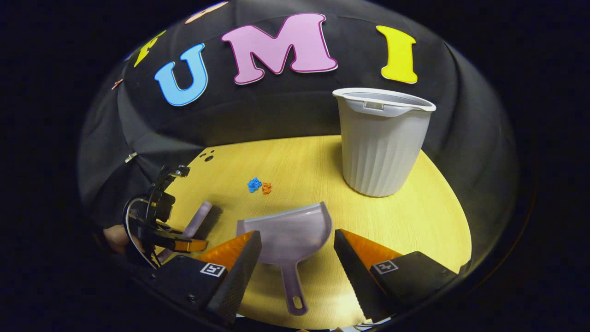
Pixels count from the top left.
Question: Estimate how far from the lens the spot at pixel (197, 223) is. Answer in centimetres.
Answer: 25.6cm

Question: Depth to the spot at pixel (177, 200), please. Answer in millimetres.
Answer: 407mm

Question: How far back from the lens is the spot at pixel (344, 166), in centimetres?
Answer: 35.2cm

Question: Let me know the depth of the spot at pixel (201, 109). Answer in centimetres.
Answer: 49.3cm

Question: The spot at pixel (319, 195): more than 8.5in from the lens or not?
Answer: yep

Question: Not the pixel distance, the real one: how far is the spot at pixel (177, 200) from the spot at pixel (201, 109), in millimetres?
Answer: 433mm

